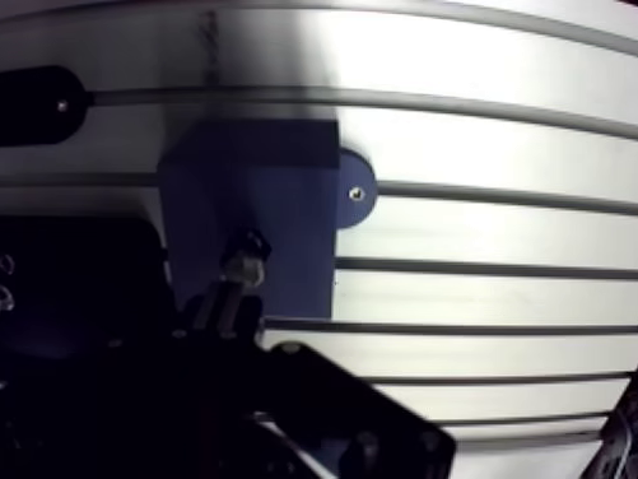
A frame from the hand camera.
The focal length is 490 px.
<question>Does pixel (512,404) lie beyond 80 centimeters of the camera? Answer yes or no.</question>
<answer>No.</answer>
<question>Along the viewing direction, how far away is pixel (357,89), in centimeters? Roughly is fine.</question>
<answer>24 centimeters.</answer>
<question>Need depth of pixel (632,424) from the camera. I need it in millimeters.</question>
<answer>1611 millimeters.</answer>
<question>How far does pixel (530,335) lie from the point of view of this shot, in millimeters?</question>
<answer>319 millimeters.</answer>
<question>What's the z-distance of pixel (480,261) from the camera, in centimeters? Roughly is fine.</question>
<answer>29 centimeters.</answer>
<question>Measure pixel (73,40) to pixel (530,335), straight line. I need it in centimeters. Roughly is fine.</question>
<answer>35 centimeters.</answer>
